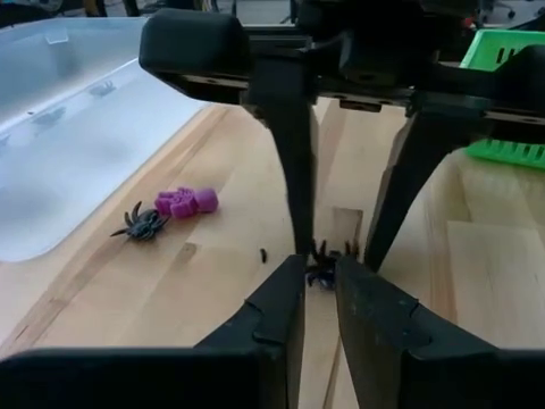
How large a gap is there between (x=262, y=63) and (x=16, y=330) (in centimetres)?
15.1

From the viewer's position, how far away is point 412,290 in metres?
0.16

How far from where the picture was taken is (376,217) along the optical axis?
0.511 ft

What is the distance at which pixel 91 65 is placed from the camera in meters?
0.40

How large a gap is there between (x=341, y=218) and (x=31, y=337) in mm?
151

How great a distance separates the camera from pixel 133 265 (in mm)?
182

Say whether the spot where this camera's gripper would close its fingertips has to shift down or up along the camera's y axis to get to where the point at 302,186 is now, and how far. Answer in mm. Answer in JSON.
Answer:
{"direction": "up", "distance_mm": 28}

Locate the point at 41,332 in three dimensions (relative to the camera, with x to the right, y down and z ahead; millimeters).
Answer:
(-96, 53, 155)

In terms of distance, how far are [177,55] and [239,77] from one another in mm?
25

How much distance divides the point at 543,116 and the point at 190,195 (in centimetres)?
16.6

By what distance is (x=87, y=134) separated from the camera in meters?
0.21

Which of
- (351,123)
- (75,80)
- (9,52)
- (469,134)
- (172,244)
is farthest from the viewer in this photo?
(75,80)

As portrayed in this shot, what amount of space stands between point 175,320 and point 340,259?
8.5 centimetres

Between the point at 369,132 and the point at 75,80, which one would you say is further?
the point at 75,80

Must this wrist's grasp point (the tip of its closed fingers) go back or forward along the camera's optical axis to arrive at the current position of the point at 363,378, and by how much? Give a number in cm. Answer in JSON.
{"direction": "back", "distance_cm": 3.1}

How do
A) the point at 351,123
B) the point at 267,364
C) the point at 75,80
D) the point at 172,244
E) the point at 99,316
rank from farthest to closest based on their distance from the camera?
the point at 75,80, the point at 351,123, the point at 172,244, the point at 99,316, the point at 267,364

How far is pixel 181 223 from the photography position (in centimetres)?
20.6

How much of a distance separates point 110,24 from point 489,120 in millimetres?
372

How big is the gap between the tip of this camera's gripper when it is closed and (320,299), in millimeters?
52

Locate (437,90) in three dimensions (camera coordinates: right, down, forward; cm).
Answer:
(6.6, -4.6, 14.4)

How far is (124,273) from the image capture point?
179 mm

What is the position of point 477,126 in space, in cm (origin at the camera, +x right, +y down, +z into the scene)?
(7.7, -2.9, 13.4)

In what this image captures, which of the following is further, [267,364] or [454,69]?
[454,69]

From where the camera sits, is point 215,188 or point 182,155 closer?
point 215,188

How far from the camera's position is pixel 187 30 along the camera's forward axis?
0.452 ft

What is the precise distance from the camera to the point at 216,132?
29.4cm

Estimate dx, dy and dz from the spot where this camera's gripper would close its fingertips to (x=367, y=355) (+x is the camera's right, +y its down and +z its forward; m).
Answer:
(0.005, 0.011, -0.034)
